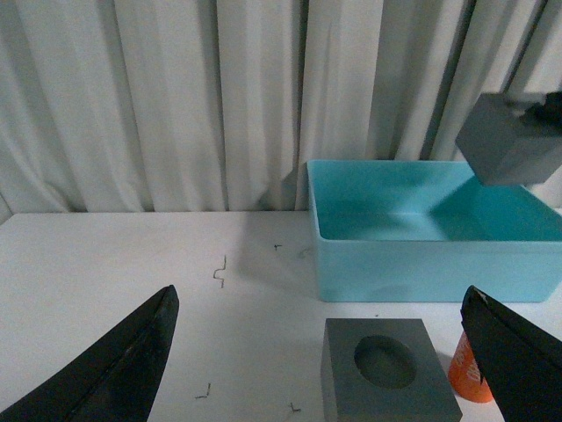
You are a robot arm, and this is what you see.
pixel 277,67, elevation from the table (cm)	24.8
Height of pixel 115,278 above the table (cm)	0.0
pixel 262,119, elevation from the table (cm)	17.2
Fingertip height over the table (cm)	26.4
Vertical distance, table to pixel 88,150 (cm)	12.8
